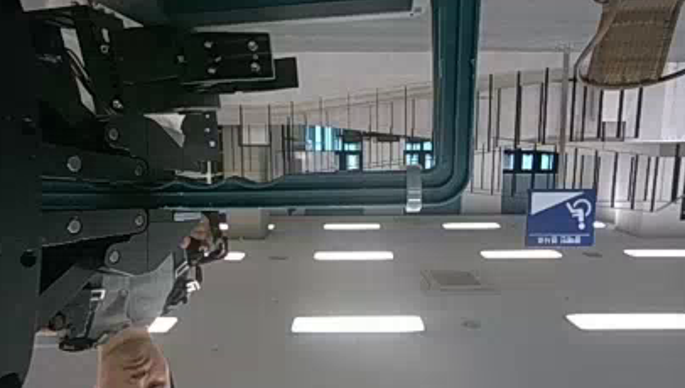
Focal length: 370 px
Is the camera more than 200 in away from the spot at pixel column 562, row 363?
No.
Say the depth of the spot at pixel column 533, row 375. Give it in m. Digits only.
2.620
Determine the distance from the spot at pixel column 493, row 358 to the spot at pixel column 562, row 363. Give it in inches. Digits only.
20.0
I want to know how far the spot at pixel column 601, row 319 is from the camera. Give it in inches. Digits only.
131.1
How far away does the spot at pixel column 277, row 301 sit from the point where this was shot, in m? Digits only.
3.962
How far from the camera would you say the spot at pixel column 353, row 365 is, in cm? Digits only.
282.9
